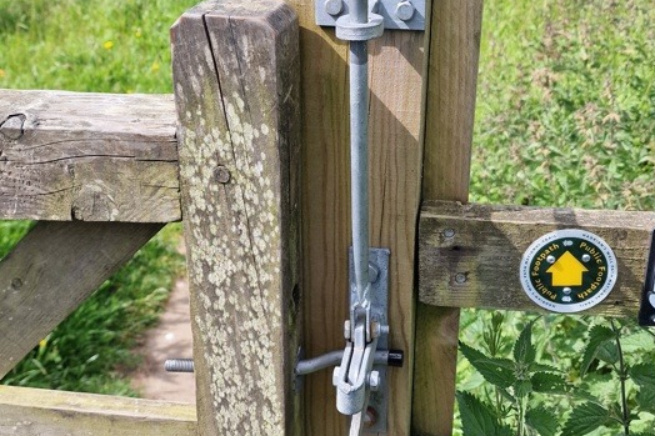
Check: pixel (x=41, y=246) nearer than 50 cm to camera?
(1) Yes
(2) No
=> 2
Check: the yellow arrow waymarker disc nearer than 150 cm to camera?
(1) No
(2) Yes
=> 2
Check: the metal bracket plate at (x=381, y=320) nearer than 60 cm to camera?
(1) No
(2) Yes
=> 1
Check: the vertical metal rod nearer than 40 cm to camera?
(1) Yes
(2) No
=> 2
Check: pixel (x=335, y=209) nearer than 100 cm to camera?
(1) No
(2) Yes
=> 2
Check: pixel (x=201, y=101) nearer than 40 cm to camera?
(1) Yes
(2) No
=> 2
Need depth of pixel (x=436, y=222) from the camera.
(1) 330.5 cm
(2) 650.3 cm
(3) 85.4 cm
(4) 167.9 cm
=> 3
